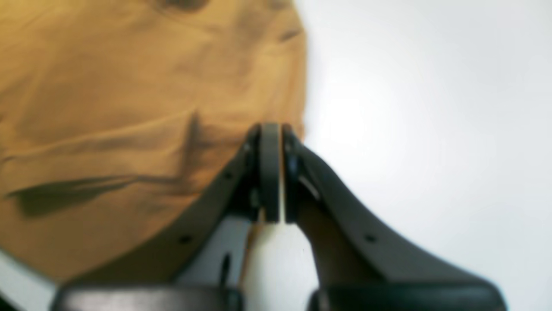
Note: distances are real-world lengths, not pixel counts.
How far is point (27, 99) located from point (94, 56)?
6.9cm

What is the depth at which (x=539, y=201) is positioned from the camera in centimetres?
22.6

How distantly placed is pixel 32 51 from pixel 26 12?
4.5 centimetres

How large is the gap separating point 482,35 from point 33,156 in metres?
0.457

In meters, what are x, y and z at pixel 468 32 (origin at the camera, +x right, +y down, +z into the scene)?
(0.209, -0.135, 0.255)

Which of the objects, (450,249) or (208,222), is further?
(450,249)

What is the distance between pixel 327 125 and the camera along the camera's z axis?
0.740 ft

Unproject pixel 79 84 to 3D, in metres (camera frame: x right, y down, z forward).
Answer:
(-0.185, -0.067, 0.219)

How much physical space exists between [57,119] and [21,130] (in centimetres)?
3.0

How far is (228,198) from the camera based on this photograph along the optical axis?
0.236ft

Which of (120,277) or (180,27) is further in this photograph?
(180,27)

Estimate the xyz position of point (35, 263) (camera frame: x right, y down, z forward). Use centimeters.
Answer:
(-19.4, 8.6, 18.6)

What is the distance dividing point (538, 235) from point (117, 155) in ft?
1.308

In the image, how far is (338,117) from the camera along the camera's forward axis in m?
0.227

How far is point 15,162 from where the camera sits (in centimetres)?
19.5

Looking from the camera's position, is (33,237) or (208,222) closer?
(208,222)

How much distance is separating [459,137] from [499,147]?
0.043 metres

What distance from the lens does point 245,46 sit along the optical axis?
23.8 centimetres

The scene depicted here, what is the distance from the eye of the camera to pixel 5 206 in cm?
19.0

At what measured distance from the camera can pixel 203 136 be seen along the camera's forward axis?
218 mm

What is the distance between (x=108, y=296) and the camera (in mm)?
36
